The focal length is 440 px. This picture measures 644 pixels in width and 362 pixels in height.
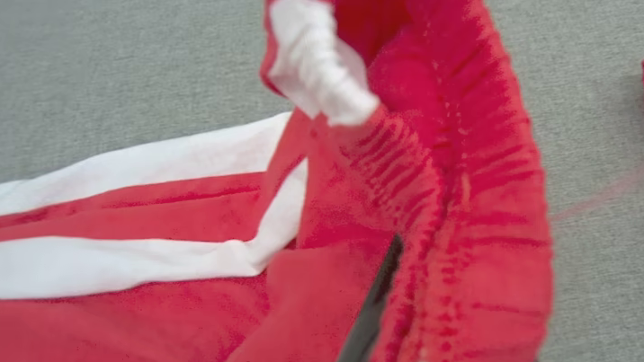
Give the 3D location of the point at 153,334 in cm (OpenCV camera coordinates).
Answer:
(-6.5, 6.1, 18.7)

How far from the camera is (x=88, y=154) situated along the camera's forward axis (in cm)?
23.9

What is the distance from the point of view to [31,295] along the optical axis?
202 millimetres

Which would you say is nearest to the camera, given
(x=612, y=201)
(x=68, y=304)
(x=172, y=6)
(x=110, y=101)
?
(x=612, y=201)

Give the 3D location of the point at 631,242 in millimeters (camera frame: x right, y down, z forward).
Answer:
(134, 27, 170)

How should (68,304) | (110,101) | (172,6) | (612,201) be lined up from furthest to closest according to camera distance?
(172,6)
(110,101)
(68,304)
(612,201)

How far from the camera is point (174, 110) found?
9.51 inches

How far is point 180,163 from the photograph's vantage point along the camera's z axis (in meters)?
0.217

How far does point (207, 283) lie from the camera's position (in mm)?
191

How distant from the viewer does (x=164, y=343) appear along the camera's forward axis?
0.184 meters

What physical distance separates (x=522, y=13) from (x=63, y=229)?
246 millimetres

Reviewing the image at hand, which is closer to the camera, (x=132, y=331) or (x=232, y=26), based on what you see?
(x=132, y=331)

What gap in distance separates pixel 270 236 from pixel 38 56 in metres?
0.187

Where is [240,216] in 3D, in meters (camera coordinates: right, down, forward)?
(-0.034, 0.016, 0.199)

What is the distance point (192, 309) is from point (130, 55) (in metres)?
0.150

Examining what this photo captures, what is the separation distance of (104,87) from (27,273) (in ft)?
0.334

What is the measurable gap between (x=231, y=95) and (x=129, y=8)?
0.317 ft

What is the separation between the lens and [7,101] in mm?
266

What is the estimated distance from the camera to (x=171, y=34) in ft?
0.877

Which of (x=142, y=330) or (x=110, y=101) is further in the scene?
(x=110, y=101)

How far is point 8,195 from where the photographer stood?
0.231 metres

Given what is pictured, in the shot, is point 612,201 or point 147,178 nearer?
point 612,201

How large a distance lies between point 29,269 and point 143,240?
0.047 metres
